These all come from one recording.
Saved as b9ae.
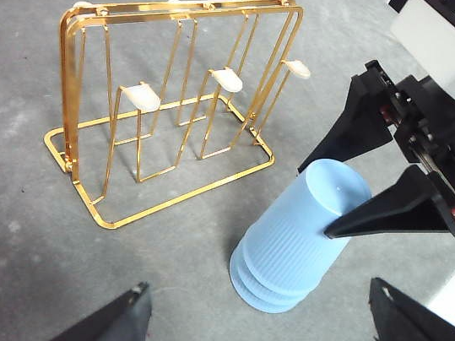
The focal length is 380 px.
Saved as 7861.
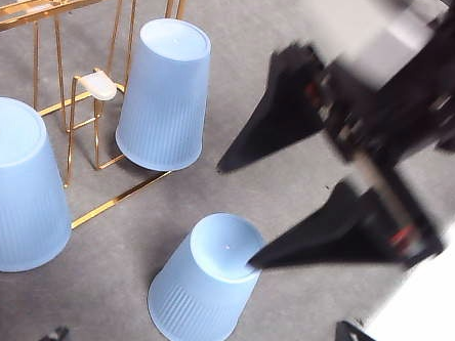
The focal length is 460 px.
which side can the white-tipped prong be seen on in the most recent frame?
left
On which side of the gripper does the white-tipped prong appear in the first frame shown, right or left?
right
